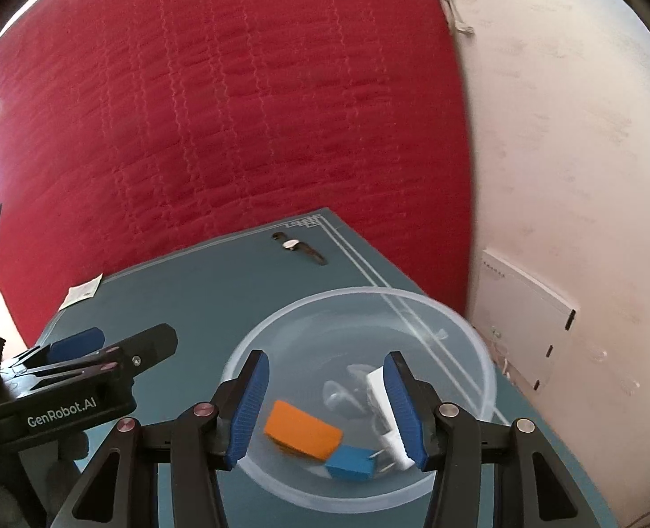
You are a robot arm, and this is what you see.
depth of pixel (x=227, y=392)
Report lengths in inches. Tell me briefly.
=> Along the camera's viewing axis, pixel (x=227, y=392) is 3.2 inches out.
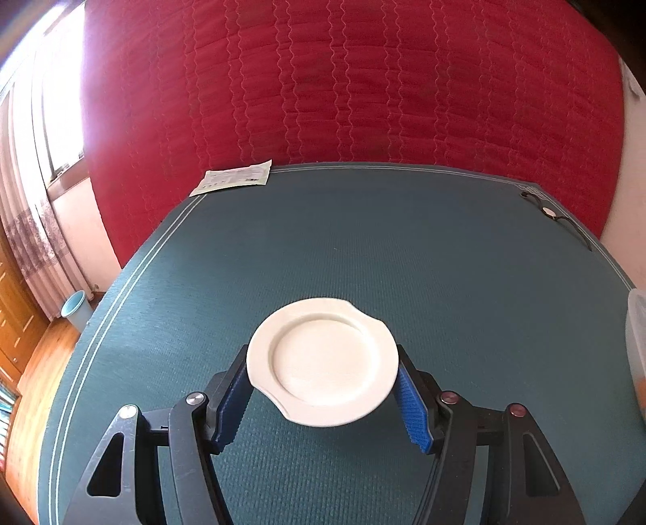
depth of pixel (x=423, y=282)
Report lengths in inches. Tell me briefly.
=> Along the camera's viewing axis, pixel (x=423, y=282) is 7.9 inches out.
